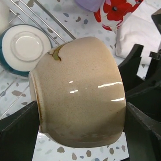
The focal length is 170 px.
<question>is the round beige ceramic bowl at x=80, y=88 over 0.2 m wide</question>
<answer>no</answer>
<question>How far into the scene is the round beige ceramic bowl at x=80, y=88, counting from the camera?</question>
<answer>The camera is 0.130 m from the round beige ceramic bowl at x=80, y=88.</answer>
